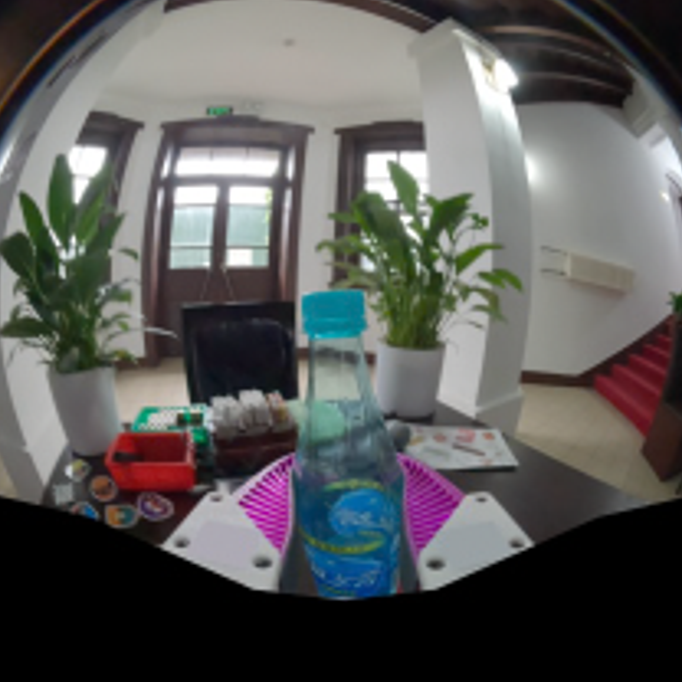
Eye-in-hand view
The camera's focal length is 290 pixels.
**Any wooden double door in view? Reply YES or NO.**
YES

**Where in the image can you see the dark chair?**
x=240, y=345

**What's the depth to the dark table located at x=536, y=483? (in m) Number only.**
0.34

**How long would a straight line from the spot at x=565, y=303 to the spot at x=195, y=293 be? (in m) Number only.**
4.51

**What's the range from the camera to the spot at x=286, y=263? (in m) Number only.**
3.25

